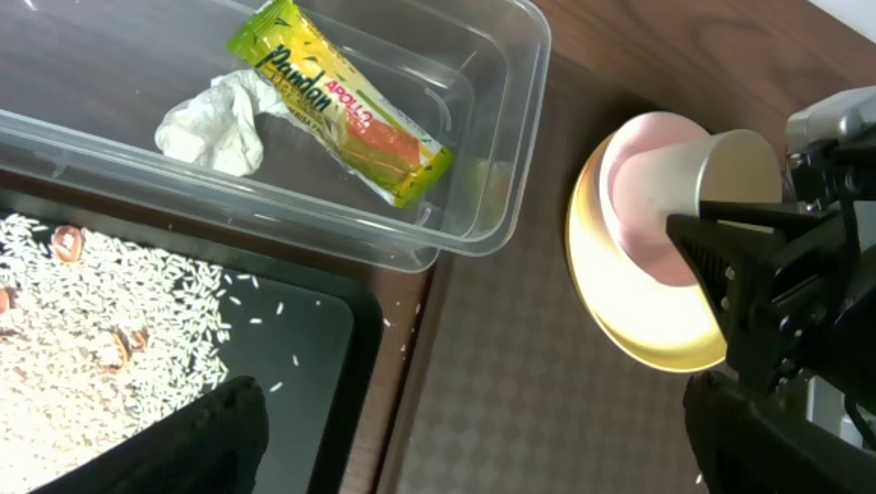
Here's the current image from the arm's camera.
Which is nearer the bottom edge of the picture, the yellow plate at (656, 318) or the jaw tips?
The jaw tips
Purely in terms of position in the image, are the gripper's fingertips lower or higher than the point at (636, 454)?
Higher
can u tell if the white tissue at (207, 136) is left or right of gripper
left
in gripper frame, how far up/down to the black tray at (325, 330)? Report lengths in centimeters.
down by 10.9
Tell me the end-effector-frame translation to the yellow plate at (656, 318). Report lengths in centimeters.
right by 13.7, down by 15.2, forward by 23.0
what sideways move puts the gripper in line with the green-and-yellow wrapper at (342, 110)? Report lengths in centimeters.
left by 7.7
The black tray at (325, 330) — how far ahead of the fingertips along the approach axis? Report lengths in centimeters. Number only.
16.0
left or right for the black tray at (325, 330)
left
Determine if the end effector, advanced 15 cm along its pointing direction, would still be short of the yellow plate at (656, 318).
Yes
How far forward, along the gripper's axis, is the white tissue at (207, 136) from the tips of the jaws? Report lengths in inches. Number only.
6.7
